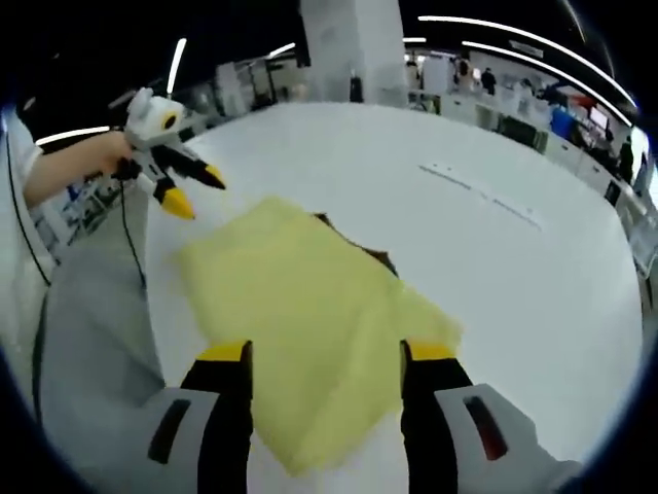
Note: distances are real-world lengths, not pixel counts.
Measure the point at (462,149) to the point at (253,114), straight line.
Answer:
Straight line: 1563 mm.
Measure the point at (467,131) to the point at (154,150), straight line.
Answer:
Straight line: 940 mm.
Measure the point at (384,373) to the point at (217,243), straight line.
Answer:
Straight line: 291 mm.
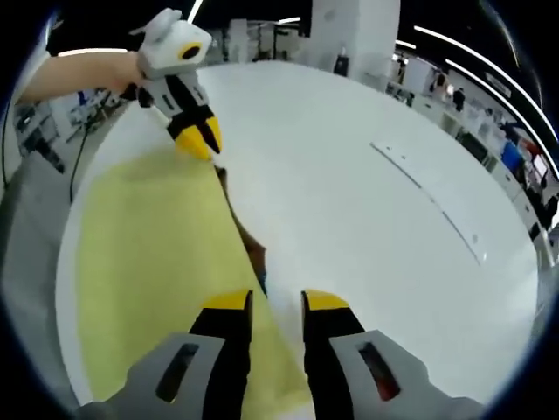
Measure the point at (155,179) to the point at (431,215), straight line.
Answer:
Straight line: 380 mm.
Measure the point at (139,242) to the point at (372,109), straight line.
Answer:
Straight line: 633 mm.
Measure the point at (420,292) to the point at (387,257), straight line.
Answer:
Straight line: 55 mm.
